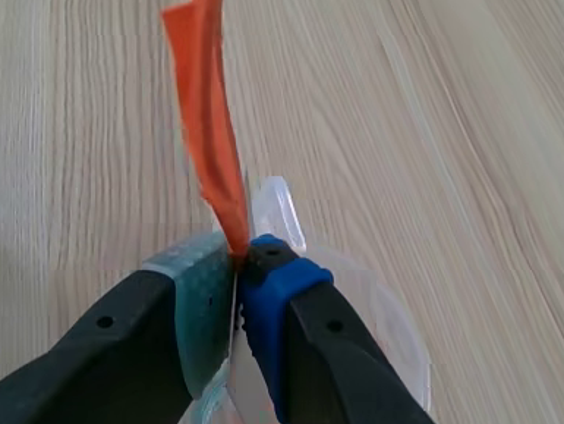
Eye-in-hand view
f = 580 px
Q1. If you stretched a string from point (257, 97) straight to the orange strip near (213, 131), how long would it be? Roughly is fine. Write numbers in words.
A1. Twenty-seven centimetres

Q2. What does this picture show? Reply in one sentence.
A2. A black two-fingered gripper with teal and blue coverings on its tips holds an orange strip above a clear plastic container on a light wood-grain surface.

Q3. Tell me the distance between point (290, 81) and point (295, 9). Roughly is fine. Write numbers in words.
A3. Seven centimetres

Q4. Between point (107, 30) and point (116, 138), how far is it? Roughly is fine. Write numbers in words.
A4. Nine centimetres

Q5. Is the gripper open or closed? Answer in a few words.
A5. Closed, fingertips together

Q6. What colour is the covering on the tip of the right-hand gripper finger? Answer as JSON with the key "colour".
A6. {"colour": "blue"}

Q7. Distance of point (290, 81) from the lens? Roughly is fine. Write numbers in words.
A7. Thirty-eight centimetres

